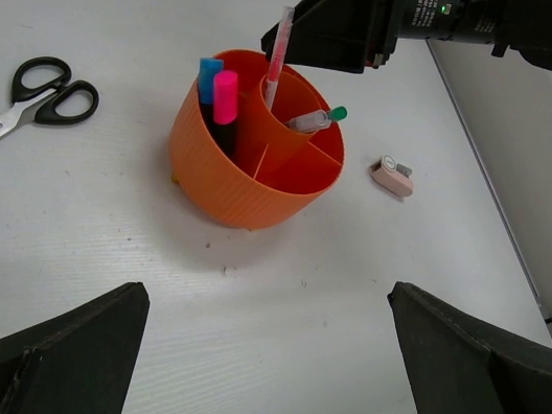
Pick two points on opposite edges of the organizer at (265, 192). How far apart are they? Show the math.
Real size ≈ 14.3 cm
Edges: (203, 209), (306, 81)
Size in pixels = √((306 - 203)² + (209 - 81)²) = 164 px
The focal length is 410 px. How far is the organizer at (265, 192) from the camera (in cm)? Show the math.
Distance from the camera = focal length × real size / size in pixels = 410 × 14.3 / 164 = 35.8 cm
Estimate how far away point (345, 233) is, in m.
0.485
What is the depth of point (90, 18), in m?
0.400
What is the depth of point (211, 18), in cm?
49.7
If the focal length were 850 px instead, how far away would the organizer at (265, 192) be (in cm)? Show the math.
Distance from the camera = focal length × real size / size in pixels = 850 × 14.3 / 164 = 74.1 cm
